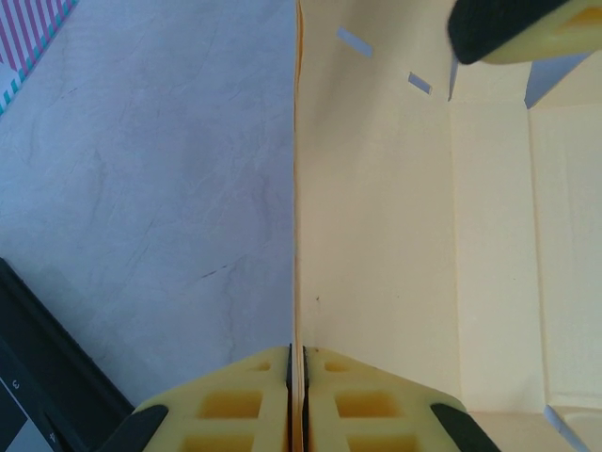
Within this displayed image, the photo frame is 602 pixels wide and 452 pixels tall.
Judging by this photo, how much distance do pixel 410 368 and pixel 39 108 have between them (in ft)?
1.137

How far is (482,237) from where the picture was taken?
0.174 m

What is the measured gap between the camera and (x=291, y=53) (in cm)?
24.6

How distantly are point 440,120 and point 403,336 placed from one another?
0.348 feet

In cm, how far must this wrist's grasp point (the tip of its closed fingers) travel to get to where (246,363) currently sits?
1.9

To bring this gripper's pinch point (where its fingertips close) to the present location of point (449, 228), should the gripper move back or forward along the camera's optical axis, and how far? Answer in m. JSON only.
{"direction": "forward", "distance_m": 0.083}

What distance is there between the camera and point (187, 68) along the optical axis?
270mm

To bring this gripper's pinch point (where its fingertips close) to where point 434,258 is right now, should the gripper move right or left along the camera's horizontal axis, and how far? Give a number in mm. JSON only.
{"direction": "right", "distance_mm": 63}

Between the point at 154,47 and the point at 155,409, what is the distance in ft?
0.964

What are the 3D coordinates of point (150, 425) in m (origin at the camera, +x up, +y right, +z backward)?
(-0.030, -0.022, -0.056)

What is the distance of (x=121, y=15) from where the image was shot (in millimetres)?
304

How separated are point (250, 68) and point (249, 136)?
5.1 centimetres

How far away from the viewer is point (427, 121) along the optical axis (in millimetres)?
176

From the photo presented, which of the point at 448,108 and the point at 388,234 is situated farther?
the point at 448,108

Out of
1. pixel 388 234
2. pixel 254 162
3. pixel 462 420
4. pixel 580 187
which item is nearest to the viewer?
pixel 462 420

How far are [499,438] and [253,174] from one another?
18.5 centimetres

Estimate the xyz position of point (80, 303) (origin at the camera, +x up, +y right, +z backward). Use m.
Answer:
(-0.053, -0.149, -0.253)

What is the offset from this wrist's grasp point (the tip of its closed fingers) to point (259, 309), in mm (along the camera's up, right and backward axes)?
(-12, -22, -122)

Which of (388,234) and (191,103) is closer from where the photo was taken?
(388,234)

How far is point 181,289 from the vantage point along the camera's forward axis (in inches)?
9.14

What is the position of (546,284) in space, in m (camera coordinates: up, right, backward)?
(-0.027, 0.116, -0.169)

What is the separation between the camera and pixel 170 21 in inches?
11.27

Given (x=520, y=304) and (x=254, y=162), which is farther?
(x=254, y=162)

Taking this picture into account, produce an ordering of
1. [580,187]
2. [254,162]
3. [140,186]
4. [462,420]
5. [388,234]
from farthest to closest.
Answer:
[140,186]
[254,162]
[580,187]
[388,234]
[462,420]

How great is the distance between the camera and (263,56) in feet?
0.828

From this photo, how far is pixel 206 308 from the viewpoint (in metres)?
0.224

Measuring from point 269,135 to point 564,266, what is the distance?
0.175m
